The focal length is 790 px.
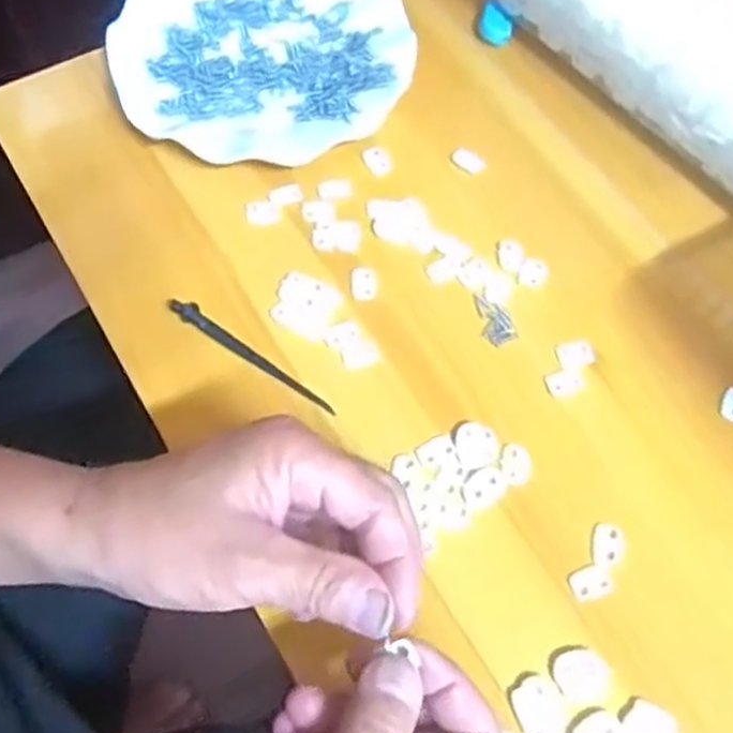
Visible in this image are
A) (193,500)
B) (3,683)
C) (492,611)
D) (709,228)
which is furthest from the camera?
(709,228)

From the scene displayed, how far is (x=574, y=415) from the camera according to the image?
1.345 ft

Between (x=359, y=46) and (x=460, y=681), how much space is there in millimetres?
377

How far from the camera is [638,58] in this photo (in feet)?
1.463

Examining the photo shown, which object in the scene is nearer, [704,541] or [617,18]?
[704,541]

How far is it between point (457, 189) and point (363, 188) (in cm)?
5.5

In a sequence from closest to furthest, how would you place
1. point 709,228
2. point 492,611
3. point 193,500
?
point 193,500 → point 492,611 → point 709,228

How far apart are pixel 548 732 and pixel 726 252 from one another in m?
0.280

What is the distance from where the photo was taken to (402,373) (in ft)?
1.364

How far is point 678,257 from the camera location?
457mm

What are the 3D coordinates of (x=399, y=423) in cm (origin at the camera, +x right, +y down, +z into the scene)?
(1.6, 2.9, 40.2)

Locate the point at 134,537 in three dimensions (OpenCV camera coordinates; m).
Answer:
(-0.082, 0.060, 0.278)

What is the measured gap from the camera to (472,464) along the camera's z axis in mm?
394

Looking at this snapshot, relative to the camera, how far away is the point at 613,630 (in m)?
0.367

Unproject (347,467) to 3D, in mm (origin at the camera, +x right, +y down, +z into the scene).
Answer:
(-7, 38, 298)

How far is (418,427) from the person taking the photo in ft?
1.319

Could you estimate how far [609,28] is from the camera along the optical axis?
448 mm

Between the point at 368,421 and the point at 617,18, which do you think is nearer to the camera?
the point at 368,421

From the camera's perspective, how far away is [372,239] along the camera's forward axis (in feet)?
1.468

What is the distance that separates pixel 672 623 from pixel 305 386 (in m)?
0.204

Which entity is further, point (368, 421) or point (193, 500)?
point (368, 421)

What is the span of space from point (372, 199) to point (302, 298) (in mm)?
79

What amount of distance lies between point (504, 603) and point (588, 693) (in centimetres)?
5.0
